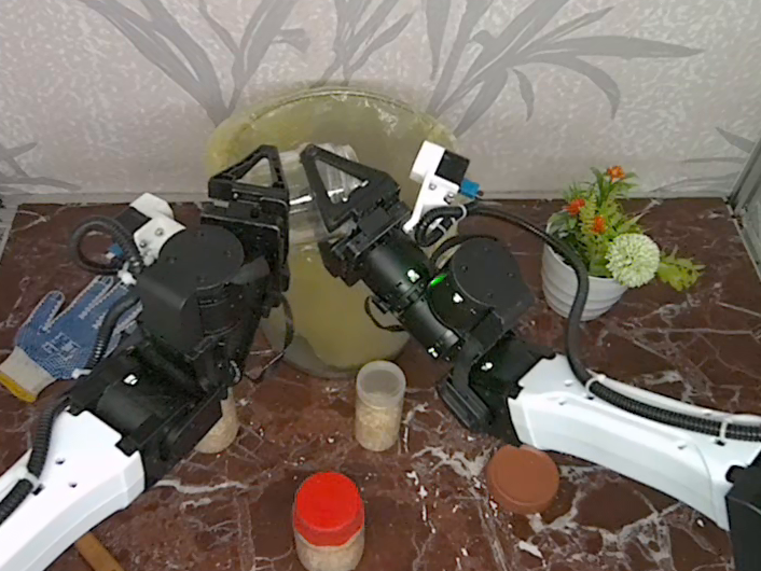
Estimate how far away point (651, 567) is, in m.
0.876
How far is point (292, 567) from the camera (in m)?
0.872
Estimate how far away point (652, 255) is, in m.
0.958
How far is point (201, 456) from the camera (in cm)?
96.5
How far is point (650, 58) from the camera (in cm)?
109.2
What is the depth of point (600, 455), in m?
0.574
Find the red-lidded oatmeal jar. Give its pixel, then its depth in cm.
(328, 512), 78.0 cm
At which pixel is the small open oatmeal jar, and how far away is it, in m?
(379, 400), 0.916 m
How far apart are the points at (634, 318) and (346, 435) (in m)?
0.438
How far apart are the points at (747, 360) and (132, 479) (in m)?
0.876
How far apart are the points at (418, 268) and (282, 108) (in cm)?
36.5
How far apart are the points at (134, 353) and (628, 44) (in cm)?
82.3
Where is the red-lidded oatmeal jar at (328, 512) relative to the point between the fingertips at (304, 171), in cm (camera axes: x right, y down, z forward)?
2.1, 32.7, 6.7
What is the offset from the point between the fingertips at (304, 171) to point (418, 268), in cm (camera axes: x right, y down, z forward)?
9.8, 8.7, -4.6
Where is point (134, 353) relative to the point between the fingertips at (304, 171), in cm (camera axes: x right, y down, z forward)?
-11.9, 15.0, -13.5
